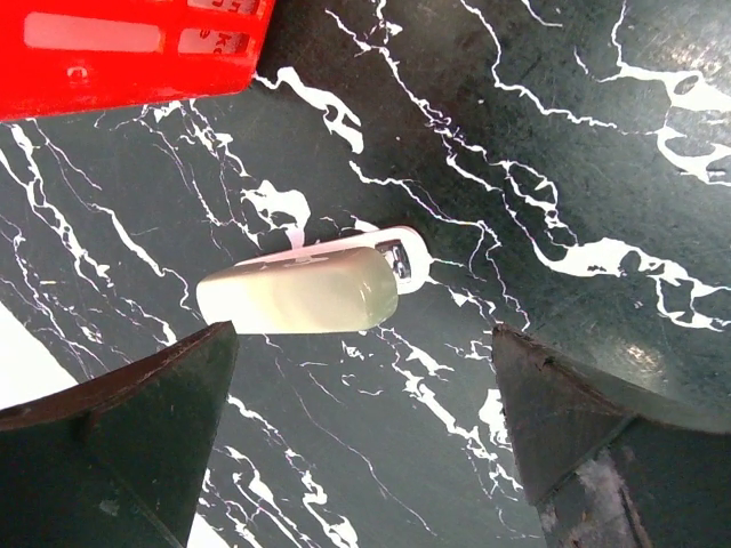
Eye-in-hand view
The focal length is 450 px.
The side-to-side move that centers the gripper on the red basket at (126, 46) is 6.7 centimeters left.
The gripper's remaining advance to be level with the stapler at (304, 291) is 2.2 centimeters.
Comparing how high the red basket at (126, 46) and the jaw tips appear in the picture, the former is higher.
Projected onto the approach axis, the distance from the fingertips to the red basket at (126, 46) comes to 5.0 centimeters.
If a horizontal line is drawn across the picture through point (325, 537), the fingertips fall above it.
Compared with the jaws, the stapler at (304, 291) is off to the left.
